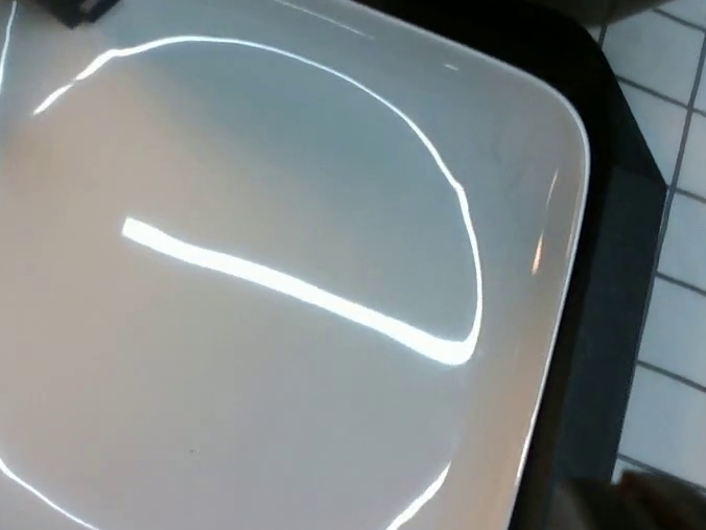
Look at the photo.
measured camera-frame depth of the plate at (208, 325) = 354 mm
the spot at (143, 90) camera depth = 368 mm
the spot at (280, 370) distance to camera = 357 mm
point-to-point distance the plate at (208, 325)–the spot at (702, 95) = 258 mm
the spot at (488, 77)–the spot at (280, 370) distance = 152 mm
